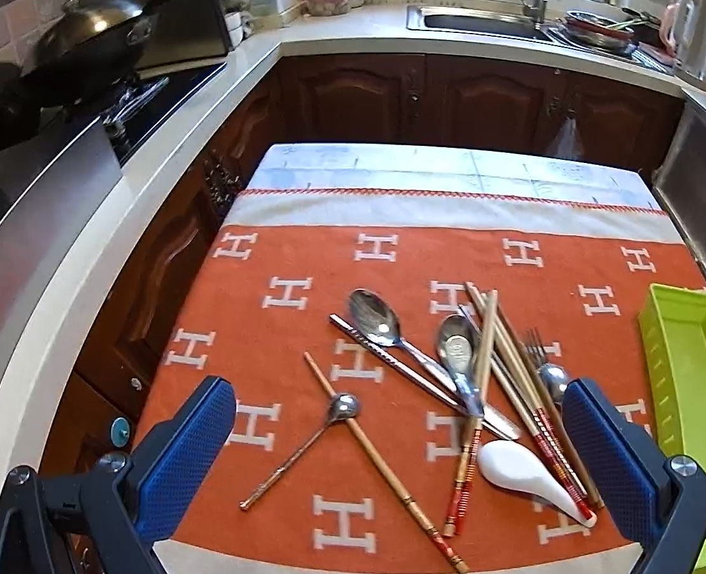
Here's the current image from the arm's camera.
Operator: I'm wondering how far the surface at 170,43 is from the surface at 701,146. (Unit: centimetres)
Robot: 134.7 cm
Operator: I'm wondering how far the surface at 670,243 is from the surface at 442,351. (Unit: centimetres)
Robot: 40.3 cm
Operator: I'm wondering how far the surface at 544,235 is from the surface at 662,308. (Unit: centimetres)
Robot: 17.9 cm
